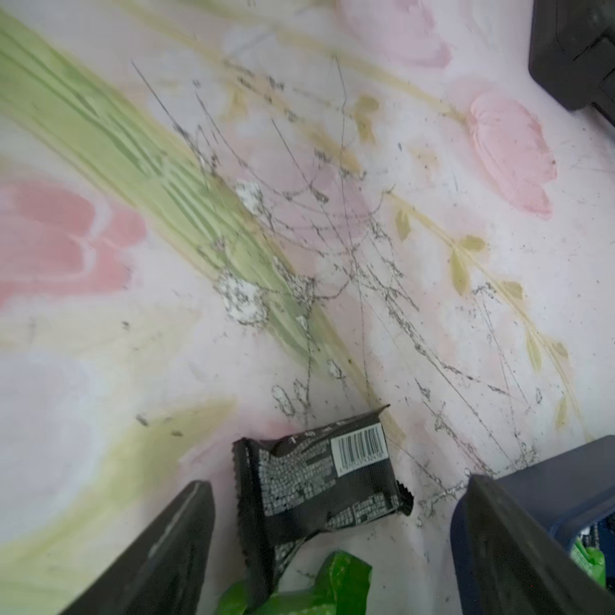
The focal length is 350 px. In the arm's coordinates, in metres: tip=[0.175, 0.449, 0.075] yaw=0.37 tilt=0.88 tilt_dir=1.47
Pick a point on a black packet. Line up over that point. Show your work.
Black packet: pixel (315, 481)
Where the gripper would land: (283, 475)
Offset right in the picture: about 0.014 m
Offset up in the picture: about -0.003 m
Picture right, in the arm's axes = (cos(yaw), sin(yaw)) = (cos(0.37), sin(0.37)) = (0.932, 0.362)
Picture up, in the arm's axes = (-sin(yaw), cos(yaw)) = (-0.362, 0.932)
Move = offset right * picture right + offset up * picture up = 0.014 * (0.932, 0.362) + (-0.003) * (-0.362, 0.932) = (0.014, 0.002) m
Target = tip + move = (0.175, 0.449) + (0.014, 0.002) = (0.189, 0.451) m
Length of the move = sqrt(0.014^2 + 0.002^2) = 0.014 m
Lined up already (within 0.02 m)? 0.014 < 0.02, so yes
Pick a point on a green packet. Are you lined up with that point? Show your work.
Green packet: pixel (339, 592)
Where the gripper would land: (283, 475)
Offset right in the picture: about 0.030 m
Offset up in the picture: about -0.044 m
Picture right, in the arm's axes = (cos(yaw), sin(yaw)) = (cos(0.37), sin(0.37)) = (0.932, 0.362)
Picture up, in the arm's axes = (-sin(yaw), cos(yaw)) = (-0.362, 0.932)
Move = offset right * picture right + offset up * picture up = 0.030 * (0.932, 0.362) + (-0.044) * (-0.362, 0.932) = (0.044, -0.030) m
Target = tip + move = (0.175, 0.449) + (0.044, -0.030) = (0.219, 0.419) m
Length of the move = sqrt(0.044^2 + (-0.030)^2) = 0.053 m
Lined up (within 0.02 m)? 0.053 >= 0.02, so no
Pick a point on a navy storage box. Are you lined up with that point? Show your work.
Navy storage box: pixel (575, 488)
Where the gripper would land: (283, 475)
Offset right in the picture: about 0.146 m
Offset up in the picture: about -0.011 m
Picture right, in the arm's axes = (cos(yaw), sin(yaw)) = (cos(0.37), sin(0.37)) = (0.932, 0.362)
Picture up, in the arm's axes = (-sin(yaw), cos(yaw)) = (-0.362, 0.932)
Move = offset right * picture right + offset up * picture up = 0.146 * (0.932, 0.362) + (-0.011) * (-0.362, 0.932) = (0.140, 0.043) m
Target = tip + move = (0.175, 0.449) + (0.140, 0.043) = (0.315, 0.492) m
Length of the move = sqrt(0.140^2 + 0.043^2) = 0.146 m
Lined up (within 0.02 m)? 0.146 >= 0.02, so no
